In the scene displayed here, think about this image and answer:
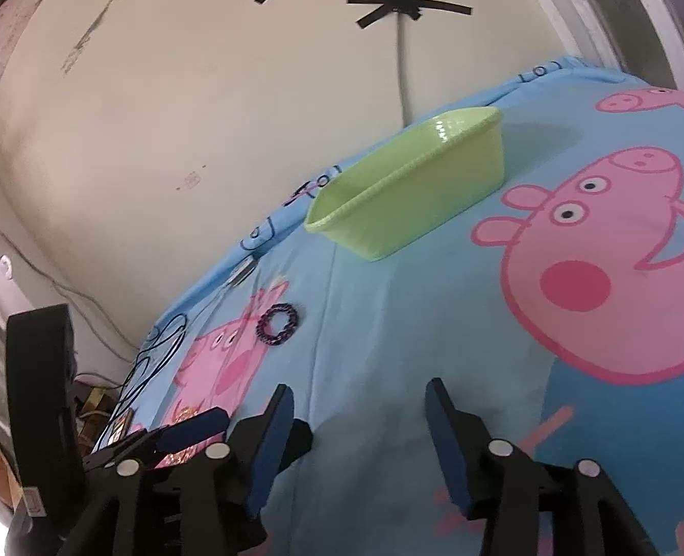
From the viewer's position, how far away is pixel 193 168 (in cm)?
54.1

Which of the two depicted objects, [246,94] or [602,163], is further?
[246,94]

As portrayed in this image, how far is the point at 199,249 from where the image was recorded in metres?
0.629

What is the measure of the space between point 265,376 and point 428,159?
0.617 ft

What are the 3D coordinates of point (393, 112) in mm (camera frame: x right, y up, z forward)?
(82, 282, 476)

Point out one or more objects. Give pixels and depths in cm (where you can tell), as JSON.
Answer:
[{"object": "tray", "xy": [407, 195], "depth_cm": 20.2}, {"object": "purple bracelet", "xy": [277, 326]}]

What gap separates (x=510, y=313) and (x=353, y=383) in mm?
86

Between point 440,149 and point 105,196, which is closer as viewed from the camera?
point 440,149

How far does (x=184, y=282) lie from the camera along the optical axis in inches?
26.39

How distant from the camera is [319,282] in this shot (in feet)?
0.941

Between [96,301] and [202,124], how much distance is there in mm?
615

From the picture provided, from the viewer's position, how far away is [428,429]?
0.110 meters

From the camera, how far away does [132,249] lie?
0.634 meters

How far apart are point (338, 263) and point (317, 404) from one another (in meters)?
0.155

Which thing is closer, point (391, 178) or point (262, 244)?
point (391, 178)

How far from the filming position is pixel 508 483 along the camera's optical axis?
0.180ft

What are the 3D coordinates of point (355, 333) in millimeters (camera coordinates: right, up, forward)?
(8, -34, 190)

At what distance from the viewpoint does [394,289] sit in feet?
0.657
